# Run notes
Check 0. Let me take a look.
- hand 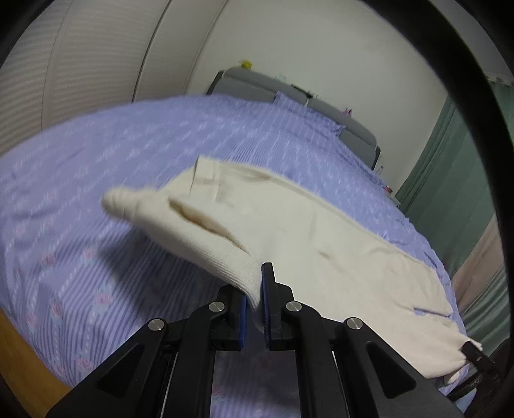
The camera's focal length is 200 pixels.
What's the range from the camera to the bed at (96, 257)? The distance between the lens and the bed at (96, 257) is 174 mm.
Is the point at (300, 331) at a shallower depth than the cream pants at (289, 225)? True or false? True.
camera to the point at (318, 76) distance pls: The depth of the point at (318, 76) is 1576 mm.
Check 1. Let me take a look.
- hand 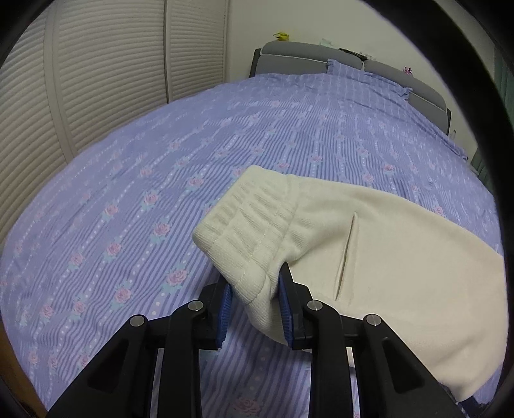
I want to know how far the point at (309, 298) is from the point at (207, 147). A string stretched from the point at (309, 298) to the point at (207, 147) would measure 293 mm.
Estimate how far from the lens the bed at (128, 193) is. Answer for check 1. From where the picture was taken, the bed at (128, 193) is about 231 mm away.
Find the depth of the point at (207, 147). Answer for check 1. The camera sees the point at (207, 147) at a depth of 308 mm.
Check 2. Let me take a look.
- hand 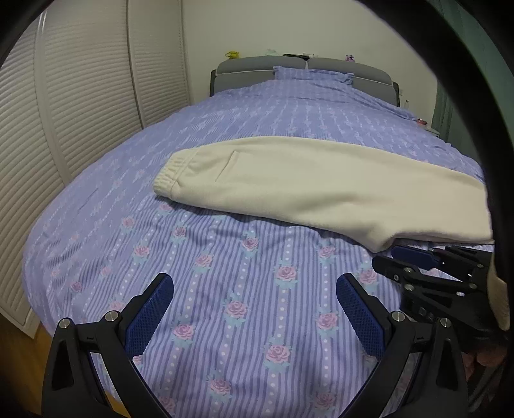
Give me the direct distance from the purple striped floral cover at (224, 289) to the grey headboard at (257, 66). From the purple striped floral cover at (224, 289) to the grey headboard at (257, 66) it is 1916 mm.
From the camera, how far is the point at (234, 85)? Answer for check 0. The distance from the camera to the point at (234, 85) is 1503 mm.
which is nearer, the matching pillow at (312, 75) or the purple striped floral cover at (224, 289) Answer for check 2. For the matching pillow at (312, 75) versus the purple striped floral cover at (224, 289), closer to the camera is the purple striped floral cover.
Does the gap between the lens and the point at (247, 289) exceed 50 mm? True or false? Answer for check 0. True.
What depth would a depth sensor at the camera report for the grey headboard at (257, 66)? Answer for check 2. Along the camera's viewing axis, the grey headboard at (257, 66) is 1418 mm out.
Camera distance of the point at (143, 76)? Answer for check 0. The camera sees the point at (143, 76) at a depth of 1094 mm.
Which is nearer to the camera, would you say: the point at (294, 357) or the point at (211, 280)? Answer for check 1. In the comparison between the point at (294, 357) and the point at (211, 280), the closer to the camera is the point at (294, 357).
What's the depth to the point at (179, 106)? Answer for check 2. The image puts the point at (179, 106) at a depth of 1759 mm.
